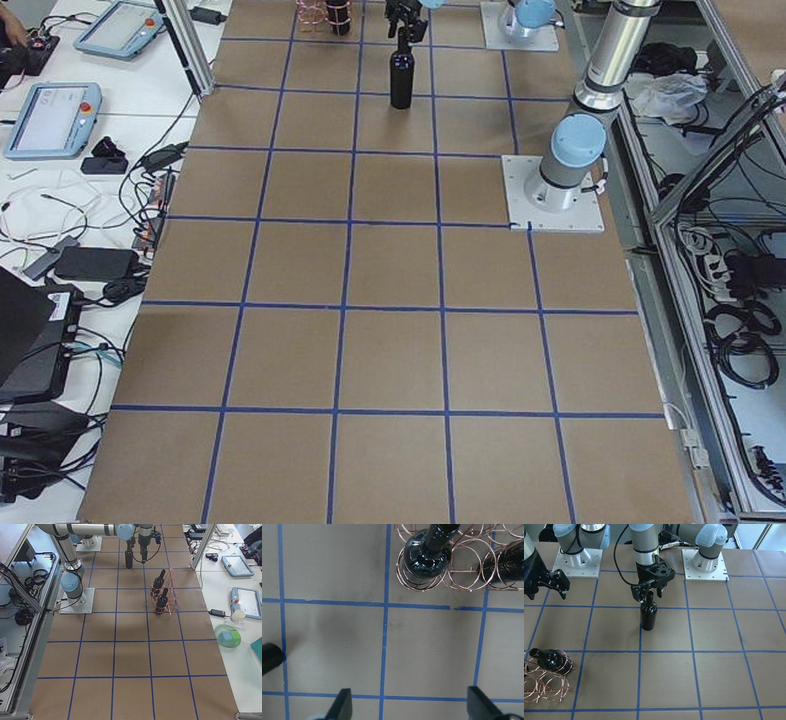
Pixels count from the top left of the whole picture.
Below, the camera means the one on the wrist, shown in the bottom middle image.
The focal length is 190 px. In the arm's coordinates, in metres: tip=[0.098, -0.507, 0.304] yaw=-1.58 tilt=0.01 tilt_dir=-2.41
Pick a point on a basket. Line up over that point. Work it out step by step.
Basket: pixel (458, 568)
Spot straight below the gripper: (398, 633)
Error right in the picture: about 0.140 m
Error up in the picture: about 0.151 m
Picture right, in the arm's axes = (cos(yaw), sin(yaw)) = (cos(-1.58), sin(-1.58)) = (-0.009, -1.000)
Picture up, in the arm's axes = (-sin(yaw), cos(yaw)) = (1.000, -0.009)
Move = error right * picture right + error up * picture up = 0.140 * (-0.009, -1.000) + 0.151 * (1.000, -0.009) = (0.150, -0.141) m
Goal = tip + move = (0.098, -0.507) + (0.150, -0.141) = (0.248, -0.648) m
Distance to move = sqrt(0.150^2 + (-0.141)^2) = 0.206 m
Lined up before moving (within 0.02 m)? 0.206 >= 0.02, so no
